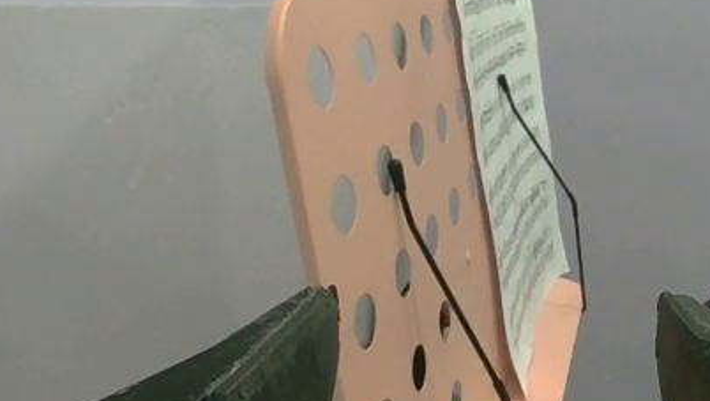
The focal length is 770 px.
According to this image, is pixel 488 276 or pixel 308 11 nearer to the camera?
pixel 308 11

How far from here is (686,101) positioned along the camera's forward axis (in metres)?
0.876

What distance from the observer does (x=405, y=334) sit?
0.307m

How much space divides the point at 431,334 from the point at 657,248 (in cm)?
70.2

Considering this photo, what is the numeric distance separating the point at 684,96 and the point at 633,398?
16.90 inches

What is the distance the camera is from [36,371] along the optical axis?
36.54 inches

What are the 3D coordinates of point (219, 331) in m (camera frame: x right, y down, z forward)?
(-0.177, 0.179, 1.099)

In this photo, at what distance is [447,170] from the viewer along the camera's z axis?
14.99 inches

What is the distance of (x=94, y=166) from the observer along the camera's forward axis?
896mm

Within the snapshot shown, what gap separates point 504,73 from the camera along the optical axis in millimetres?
518

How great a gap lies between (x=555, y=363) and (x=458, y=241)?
16.8 centimetres

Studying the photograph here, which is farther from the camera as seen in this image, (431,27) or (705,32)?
(705,32)

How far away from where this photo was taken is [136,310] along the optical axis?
99.5cm

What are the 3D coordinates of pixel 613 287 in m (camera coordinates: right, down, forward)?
(0.355, 0.119, 1.002)

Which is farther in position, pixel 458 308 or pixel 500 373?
pixel 500 373

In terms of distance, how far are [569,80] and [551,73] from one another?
0.097 ft

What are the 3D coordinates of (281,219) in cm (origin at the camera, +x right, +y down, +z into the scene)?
(-9.6, 2.7, 111.3)

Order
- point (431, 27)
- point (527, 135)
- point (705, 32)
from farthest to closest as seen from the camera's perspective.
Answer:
point (705, 32) → point (527, 135) → point (431, 27)

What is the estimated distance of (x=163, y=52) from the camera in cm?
90.9

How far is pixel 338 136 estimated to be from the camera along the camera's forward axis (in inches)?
10.00

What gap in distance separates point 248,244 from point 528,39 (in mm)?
610

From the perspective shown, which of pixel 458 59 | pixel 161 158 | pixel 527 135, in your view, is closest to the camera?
pixel 458 59

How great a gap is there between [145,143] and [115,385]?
308 millimetres
